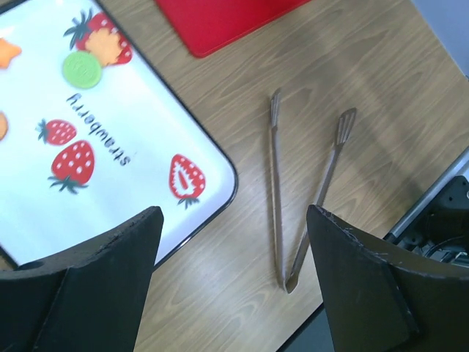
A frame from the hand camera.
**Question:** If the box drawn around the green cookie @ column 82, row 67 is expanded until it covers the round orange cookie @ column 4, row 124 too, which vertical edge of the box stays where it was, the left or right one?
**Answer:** right

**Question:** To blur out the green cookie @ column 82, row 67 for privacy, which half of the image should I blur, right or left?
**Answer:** left

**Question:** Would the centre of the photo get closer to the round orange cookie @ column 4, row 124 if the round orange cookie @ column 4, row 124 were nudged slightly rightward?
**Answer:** yes

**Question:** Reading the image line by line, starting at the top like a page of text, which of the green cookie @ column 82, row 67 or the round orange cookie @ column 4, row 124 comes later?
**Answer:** the round orange cookie

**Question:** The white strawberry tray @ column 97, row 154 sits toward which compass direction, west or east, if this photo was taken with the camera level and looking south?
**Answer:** east

